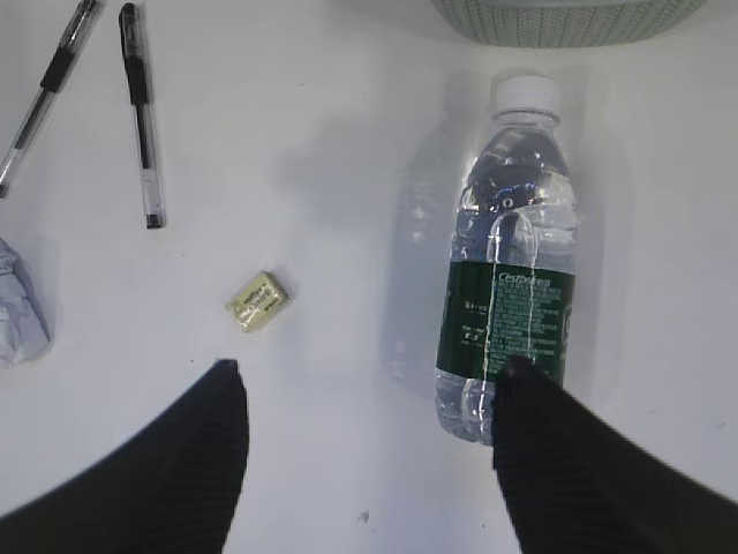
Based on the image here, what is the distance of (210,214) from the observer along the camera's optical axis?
1.177 feet

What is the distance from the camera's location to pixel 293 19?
354 mm

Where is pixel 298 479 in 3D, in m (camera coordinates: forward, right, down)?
(0.334, -0.043, 0.132)

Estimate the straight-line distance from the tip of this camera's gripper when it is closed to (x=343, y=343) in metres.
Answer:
0.214

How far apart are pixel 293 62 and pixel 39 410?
0.928 feet

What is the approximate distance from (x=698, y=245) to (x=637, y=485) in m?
0.257

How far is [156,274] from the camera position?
0.365 meters

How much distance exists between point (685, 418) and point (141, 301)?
32.1 centimetres

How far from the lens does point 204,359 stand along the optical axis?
0.353 metres

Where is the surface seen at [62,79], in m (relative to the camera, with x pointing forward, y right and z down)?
(0.392, -0.212, -0.121)

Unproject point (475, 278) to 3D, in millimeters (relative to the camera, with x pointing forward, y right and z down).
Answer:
(263, 48, 11)

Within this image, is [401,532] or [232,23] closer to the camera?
[401,532]

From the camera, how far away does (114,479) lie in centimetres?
7.5

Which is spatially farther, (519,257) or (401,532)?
(401,532)

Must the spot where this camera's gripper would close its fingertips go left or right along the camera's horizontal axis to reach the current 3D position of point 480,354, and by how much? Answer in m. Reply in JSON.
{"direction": "right", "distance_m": 0.051}

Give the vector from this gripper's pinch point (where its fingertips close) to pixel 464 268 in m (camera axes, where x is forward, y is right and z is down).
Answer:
(0.148, 0.045, -0.019)

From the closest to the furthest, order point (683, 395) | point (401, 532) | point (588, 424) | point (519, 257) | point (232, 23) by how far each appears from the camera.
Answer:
1. point (588, 424)
2. point (519, 257)
3. point (683, 395)
4. point (401, 532)
5. point (232, 23)

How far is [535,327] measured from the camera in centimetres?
25.4

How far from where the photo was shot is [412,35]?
335 mm

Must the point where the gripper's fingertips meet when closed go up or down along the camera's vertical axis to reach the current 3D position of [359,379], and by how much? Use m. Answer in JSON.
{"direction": "down", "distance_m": 0.047}

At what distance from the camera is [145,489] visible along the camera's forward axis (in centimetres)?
7.3

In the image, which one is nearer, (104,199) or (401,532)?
(401,532)

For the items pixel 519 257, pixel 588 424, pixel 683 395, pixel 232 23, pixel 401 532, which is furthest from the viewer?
pixel 232 23

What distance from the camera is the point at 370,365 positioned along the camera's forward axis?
0.328 meters

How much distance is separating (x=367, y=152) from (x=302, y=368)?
13.4cm

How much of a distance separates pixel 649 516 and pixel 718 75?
297 millimetres

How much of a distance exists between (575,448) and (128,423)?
346 millimetres
